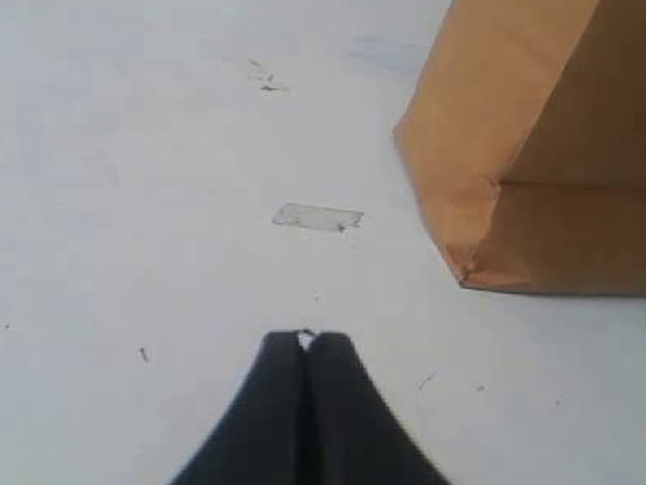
Q1. The spot at <561, 106> is how far from the camera? [millimetres] Leave out the unit.
A1. 342

Q2. The spot at <325, 145> is how far from the camera? [millimetres] Leave out the unit.
A2. 493

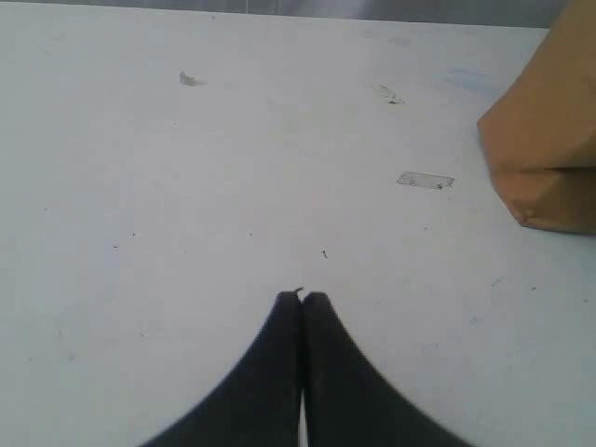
Q3. The spot at <512, 233> is how far from the camera? [millimetres] Leave out the unit.
A3. 368

Q4. The spot at <316, 37> is how far from the camera? [millimetres] Leave out the unit.
A4. 628

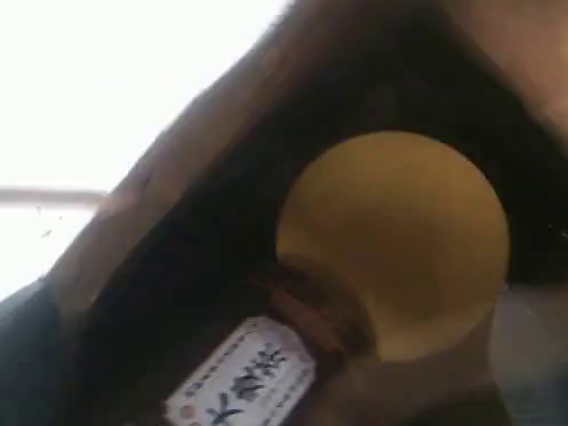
Q5. The spot at <42, 22> is how far from the camera? [millimetres] Leave out the unit.
A5. 422

Q6. The spot at <28, 320> is how far from the camera? [millimetres] Leave out the unit.
A6. 104

